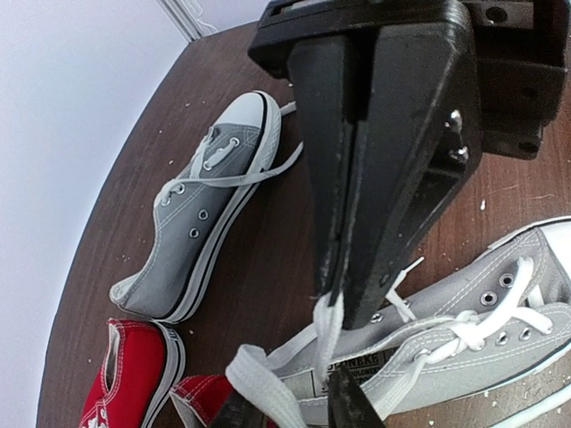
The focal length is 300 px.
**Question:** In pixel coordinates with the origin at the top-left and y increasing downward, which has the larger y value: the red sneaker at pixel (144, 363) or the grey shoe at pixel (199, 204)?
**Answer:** the red sneaker

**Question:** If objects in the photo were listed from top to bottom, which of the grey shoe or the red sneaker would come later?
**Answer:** the red sneaker

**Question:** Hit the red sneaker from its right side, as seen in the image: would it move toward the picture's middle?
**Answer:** no

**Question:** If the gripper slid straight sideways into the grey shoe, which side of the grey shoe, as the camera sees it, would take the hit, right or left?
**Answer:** right

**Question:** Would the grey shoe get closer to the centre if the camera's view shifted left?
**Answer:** yes

